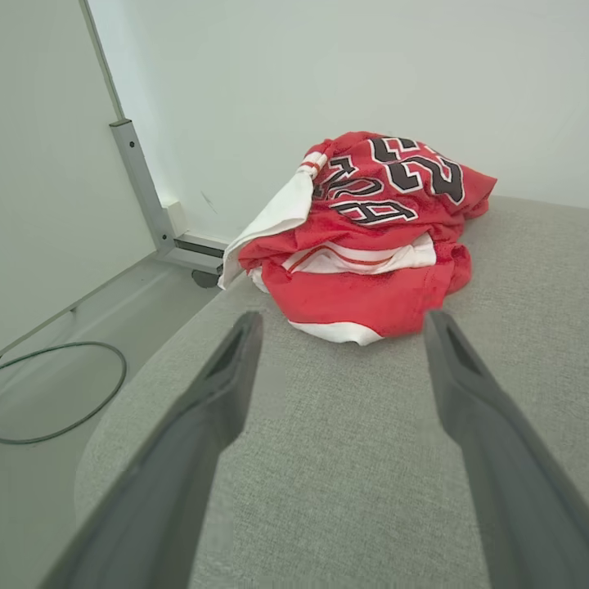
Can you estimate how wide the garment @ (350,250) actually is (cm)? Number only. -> 17.6
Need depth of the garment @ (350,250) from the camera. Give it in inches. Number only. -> 12.7
